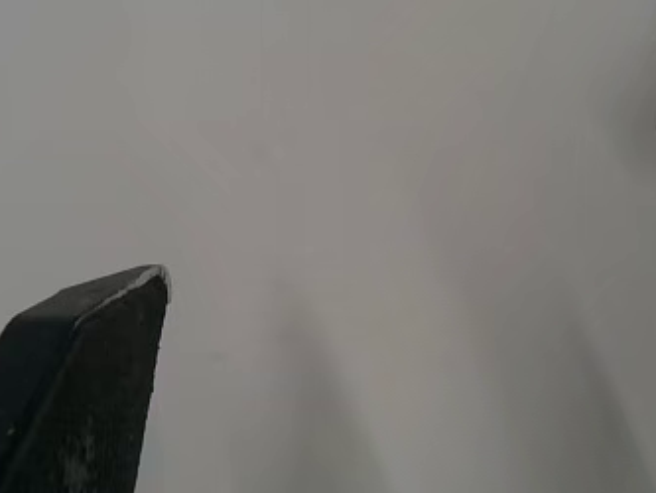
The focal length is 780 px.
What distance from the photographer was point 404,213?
0.146 metres

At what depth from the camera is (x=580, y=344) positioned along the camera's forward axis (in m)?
0.130

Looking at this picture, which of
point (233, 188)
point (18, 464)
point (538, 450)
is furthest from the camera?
point (233, 188)

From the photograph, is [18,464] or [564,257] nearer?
[18,464]

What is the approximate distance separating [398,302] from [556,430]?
3.5 centimetres

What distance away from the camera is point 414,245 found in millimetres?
143

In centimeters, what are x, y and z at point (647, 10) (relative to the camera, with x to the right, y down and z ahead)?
(6.4, -4.7, 15.0)

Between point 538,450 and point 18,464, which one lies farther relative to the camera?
point 538,450

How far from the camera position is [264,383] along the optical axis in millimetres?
140

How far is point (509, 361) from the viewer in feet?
0.433

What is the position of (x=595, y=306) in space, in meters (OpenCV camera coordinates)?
(0.046, 0.010, 0.132)

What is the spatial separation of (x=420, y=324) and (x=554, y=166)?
0.039 metres

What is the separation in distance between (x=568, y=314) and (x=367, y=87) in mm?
61

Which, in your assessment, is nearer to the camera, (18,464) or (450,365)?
(18,464)

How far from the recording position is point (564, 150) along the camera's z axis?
144 mm

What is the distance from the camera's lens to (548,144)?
145mm

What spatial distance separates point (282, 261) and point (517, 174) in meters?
0.047

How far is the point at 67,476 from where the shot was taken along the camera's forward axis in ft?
0.229

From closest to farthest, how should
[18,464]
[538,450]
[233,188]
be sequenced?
[18,464]
[538,450]
[233,188]

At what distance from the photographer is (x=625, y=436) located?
122 millimetres

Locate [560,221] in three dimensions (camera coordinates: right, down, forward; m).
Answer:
(0.042, -0.004, 0.139)

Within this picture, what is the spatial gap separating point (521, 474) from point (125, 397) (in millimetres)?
69

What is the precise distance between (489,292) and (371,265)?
0.022m
